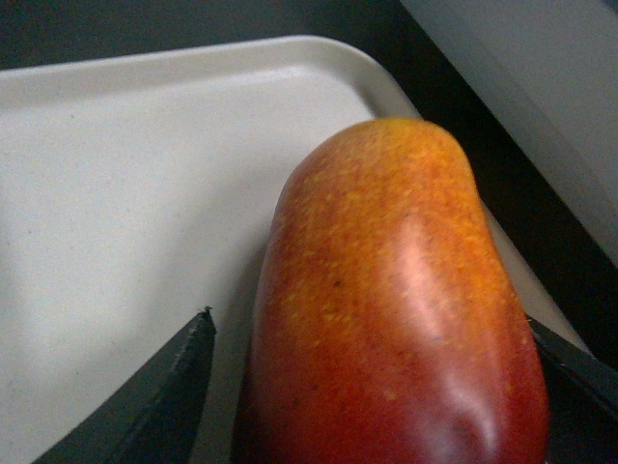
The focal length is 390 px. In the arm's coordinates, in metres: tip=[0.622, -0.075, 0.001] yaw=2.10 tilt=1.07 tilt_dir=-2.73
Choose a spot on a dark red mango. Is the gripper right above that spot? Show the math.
Dark red mango: at (397, 319)
Going straight down, the gripper lands at: (351, 327)
Offset right in the picture ≈ -0.002 m
Offset up in the picture ≈ -0.010 m (measured parallel to the ground, though from here the point appears above the landing spot)
Picture right, in the arm's axes = (cos(yaw), sin(yaw)) = (cos(2.10), sin(2.10)) = (-0.505, 0.863)
Picture up, in the arm's axes = (-sin(yaw), cos(yaw)) = (-0.863, -0.505)
Move = offset right × picture right + offset up × picture up = -0.002 × (-0.505, 0.863) + (-0.010) × (-0.863, -0.505) = (0.010, 0.003) m
Goal = tip + move = (0.622, -0.075) + (0.010, 0.003) = (0.632, -0.072) m
Length of the move = √(0.010² + 0.003²) = 0.010 m
Lined up (within 0.02 m)? 0.010 < 0.02, so yes
